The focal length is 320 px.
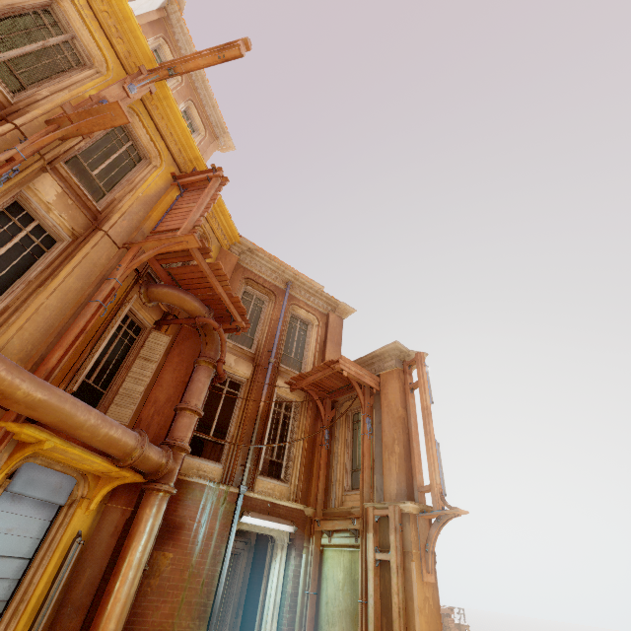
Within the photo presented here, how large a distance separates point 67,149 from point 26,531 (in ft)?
24.2

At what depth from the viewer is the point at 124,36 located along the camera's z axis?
25.8 ft

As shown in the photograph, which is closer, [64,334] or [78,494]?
[64,334]

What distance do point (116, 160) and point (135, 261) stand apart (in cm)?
315

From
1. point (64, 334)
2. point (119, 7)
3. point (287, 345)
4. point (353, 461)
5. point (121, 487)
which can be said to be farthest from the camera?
point (287, 345)

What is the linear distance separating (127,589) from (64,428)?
3.39 metres

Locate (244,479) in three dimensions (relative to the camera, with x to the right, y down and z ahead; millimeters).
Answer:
(-1951, 4480, 8609)

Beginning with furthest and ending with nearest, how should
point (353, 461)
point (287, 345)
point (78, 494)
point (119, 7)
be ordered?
point (287, 345) → point (353, 461) → point (119, 7) → point (78, 494)

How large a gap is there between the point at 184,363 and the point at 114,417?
2.29 m

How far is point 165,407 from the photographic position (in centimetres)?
826

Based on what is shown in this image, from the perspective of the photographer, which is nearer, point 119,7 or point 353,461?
point 119,7

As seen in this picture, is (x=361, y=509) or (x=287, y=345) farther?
(x=287, y=345)

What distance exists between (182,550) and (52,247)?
7.17 meters

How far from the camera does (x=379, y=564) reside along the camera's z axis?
728cm

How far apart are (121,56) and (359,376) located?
1062cm

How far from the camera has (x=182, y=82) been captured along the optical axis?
14.0m

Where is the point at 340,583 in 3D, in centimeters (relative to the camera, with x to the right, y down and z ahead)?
(63, 675, 795)

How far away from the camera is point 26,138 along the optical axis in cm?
559

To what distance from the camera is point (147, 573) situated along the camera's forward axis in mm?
6633

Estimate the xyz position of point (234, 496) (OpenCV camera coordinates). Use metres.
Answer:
(-2.15, 4.79, 8.35)

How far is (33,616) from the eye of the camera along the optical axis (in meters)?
5.30

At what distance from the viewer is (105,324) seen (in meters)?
7.34

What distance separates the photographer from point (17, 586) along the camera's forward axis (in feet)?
17.4
